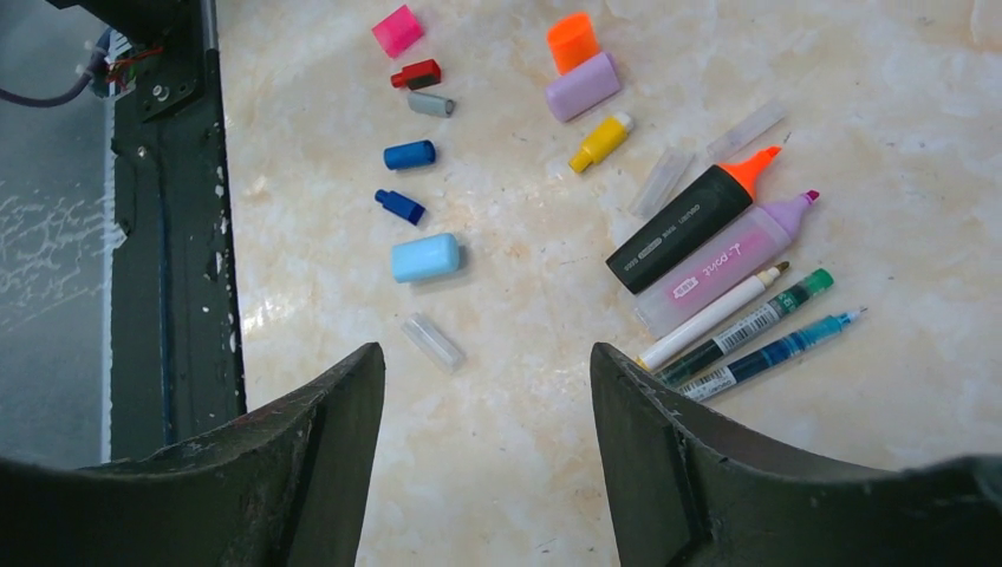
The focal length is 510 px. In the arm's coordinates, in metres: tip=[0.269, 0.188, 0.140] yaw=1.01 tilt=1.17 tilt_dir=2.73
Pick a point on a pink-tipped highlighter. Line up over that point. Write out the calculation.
Pink-tipped highlighter: pixel (749, 242)
Spot straight below the gripper: (572, 390)
Error right in the image ~ 0.090 m
Error up in the image ~ 0.065 m
Image right, in the arm's axes = (cos(yaw), sin(yaw)) = (cos(1.01), sin(1.01)) = (0.532, 0.847)
Image up, in the arm's axes = (-sin(yaw), cos(yaw)) = (-0.847, 0.532)
Move = error right * image right + error up * image up = 0.090 * (0.532, 0.847) + 0.065 * (-0.847, 0.532) = (-0.007, 0.111) m
Target = tip + move = (0.269, 0.188) + (-0.007, 0.111) = (0.262, 0.299) m
Distance to move = sqrt((-0.007)**2 + 0.111**2) = 0.111 m
Lined up to begin with (within 0.02 m)? 0.111 >= 0.02, so no
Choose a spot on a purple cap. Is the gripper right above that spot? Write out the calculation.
Purple cap: pixel (590, 83)
Spot straight below the gripper: (572, 390)
Error right in the image ~ 0.020 m
Error up in the image ~ 0.167 m
Image right, in the arm's axes = (cos(yaw), sin(yaw)) = (cos(1.01), sin(1.01)) = (0.532, 0.847)
Image up, in the arm's axes = (-sin(yaw), cos(yaw)) = (-0.847, 0.532)
Move = error right * image right + error up * image up = 0.020 * (0.532, 0.847) + 0.167 * (-0.847, 0.532) = (-0.131, 0.106) m
Target = tip + move = (0.269, 0.188) + (-0.131, 0.106) = (0.138, 0.294) m
Distance to move = sqrt((-0.131)**2 + 0.106**2) = 0.169 m
Lined up (within 0.02 m)? 0.169 >= 0.02, so no
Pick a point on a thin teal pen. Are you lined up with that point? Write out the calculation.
Thin teal pen: pixel (822, 330)
Spot straight below the gripper: (572, 390)
Error right in the image ~ 0.116 m
Error up in the image ~ 0.022 m
Image right, in the arm's axes = (cos(yaw), sin(yaw)) = (cos(1.01), sin(1.01)) = (0.532, 0.847)
Image up, in the arm's axes = (-sin(yaw), cos(yaw)) = (-0.847, 0.532)
Move = error right * image right + error up * image up = 0.116 * (0.532, 0.847) + 0.022 * (-0.847, 0.532) = (0.043, 0.110) m
Target = tip + move = (0.269, 0.188) + (0.043, 0.110) = (0.312, 0.298) m
Distance to move = sqrt(0.043**2 + 0.110**2) = 0.118 m
Lined up (within 0.02 m)? 0.118 >= 0.02, so no
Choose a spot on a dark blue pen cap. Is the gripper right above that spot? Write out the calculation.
Dark blue pen cap: pixel (405, 156)
Spot straight below the gripper: (572, 390)
Error right in the image ~ -0.098 m
Error up in the image ~ 0.147 m
Image right, in the arm's axes = (cos(yaw), sin(yaw)) = (cos(1.01), sin(1.01)) = (0.532, 0.847)
Image up, in the arm's axes = (-sin(yaw), cos(yaw)) = (-0.847, 0.532)
Move = error right * image right + error up * image up = -0.098 * (0.532, 0.847) + 0.147 * (-0.847, 0.532) = (-0.177, -0.005) m
Target = tip + move = (0.269, 0.188) + (-0.177, -0.005) = (0.092, 0.183) m
Distance to move = sqrt((-0.177)**2 + (-0.005)**2) = 0.177 m
Lined up (within 0.02 m)? 0.177 >= 0.02, so no
